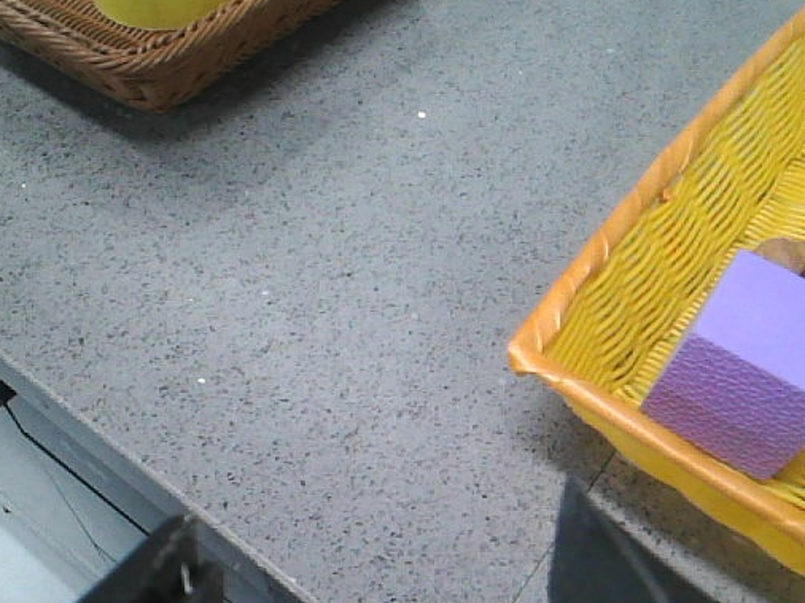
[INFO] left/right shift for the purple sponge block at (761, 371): Right by 6 inches
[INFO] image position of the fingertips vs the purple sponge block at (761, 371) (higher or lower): Lower
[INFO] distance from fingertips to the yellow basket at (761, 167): 16 inches
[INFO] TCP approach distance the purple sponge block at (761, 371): 7 inches
